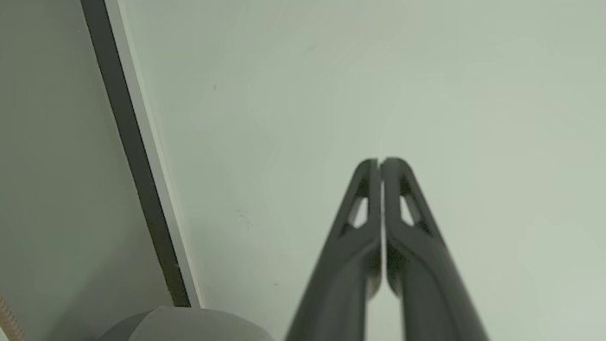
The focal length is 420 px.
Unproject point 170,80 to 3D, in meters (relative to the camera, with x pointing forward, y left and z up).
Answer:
(0.778, 0.231, 0.161)

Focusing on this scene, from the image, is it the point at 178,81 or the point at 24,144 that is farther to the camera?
the point at 178,81

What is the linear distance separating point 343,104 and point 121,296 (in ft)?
1.894

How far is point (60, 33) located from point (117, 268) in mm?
444

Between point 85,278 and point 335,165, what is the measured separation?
0.475 metres

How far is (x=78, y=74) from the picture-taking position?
2.417ft

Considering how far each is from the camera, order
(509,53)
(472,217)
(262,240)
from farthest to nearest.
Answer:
1. (262,240)
2. (472,217)
3. (509,53)

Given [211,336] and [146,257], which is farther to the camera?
[146,257]

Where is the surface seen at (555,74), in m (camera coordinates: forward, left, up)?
(0.643, -0.426, 0.161)

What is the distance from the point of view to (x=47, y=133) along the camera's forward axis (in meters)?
0.684

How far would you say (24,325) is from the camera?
2.205 feet

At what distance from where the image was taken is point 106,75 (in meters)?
0.786

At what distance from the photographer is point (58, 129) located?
27.64 inches

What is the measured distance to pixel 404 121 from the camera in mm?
739

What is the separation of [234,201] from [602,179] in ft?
2.408

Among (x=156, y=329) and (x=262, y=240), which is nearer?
(x=156, y=329)

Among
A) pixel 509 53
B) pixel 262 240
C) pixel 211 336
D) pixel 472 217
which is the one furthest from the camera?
pixel 262 240

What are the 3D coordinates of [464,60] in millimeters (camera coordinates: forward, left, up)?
(661, -270, 183)

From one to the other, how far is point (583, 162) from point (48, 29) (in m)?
0.925

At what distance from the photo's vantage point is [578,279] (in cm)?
86.5

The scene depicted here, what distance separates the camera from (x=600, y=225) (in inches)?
30.85

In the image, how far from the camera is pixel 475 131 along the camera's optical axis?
0.726 metres

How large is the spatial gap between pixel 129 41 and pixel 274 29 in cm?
24.8
